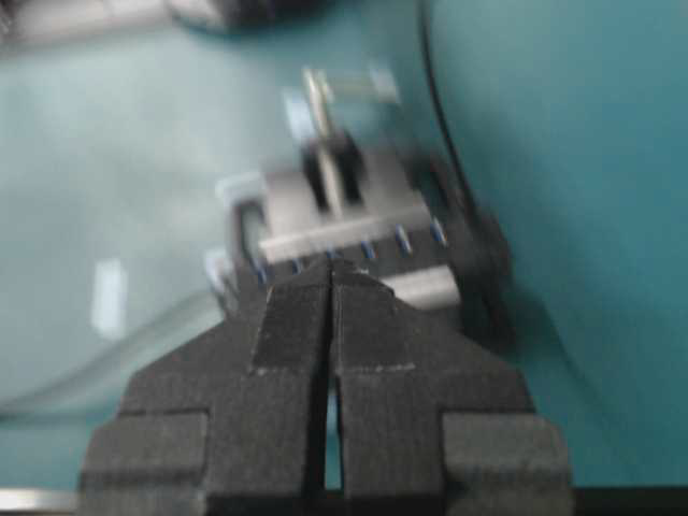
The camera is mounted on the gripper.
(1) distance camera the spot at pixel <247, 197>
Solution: 50.3 centimetres, roughly.
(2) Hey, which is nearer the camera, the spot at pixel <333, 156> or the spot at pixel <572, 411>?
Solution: The spot at pixel <572, 411> is the nearer one.
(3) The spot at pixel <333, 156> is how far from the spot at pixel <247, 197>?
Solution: approx 7.6 centimetres
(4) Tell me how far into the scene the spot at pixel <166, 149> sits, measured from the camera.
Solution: I'd estimate 55.0 centimetres.
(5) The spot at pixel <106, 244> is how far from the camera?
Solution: The spot at pixel <106, 244> sits about 49.3 centimetres away.
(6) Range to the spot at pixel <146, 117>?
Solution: Estimated at 57.9 centimetres.
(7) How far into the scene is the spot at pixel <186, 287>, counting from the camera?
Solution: Depth: 45.8 centimetres.
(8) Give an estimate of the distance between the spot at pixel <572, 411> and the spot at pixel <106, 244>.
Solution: Looks like 32.6 centimetres.
